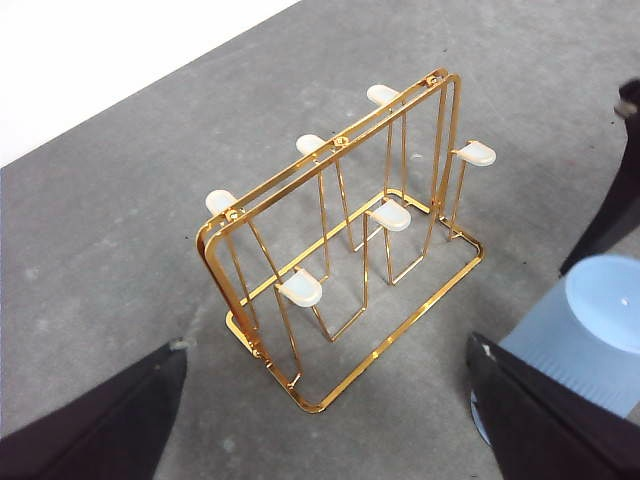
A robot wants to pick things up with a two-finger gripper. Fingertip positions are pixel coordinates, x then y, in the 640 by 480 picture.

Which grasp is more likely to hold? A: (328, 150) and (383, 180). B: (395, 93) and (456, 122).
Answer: A

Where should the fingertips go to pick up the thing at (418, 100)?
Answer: [[274, 189], [325, 221]]

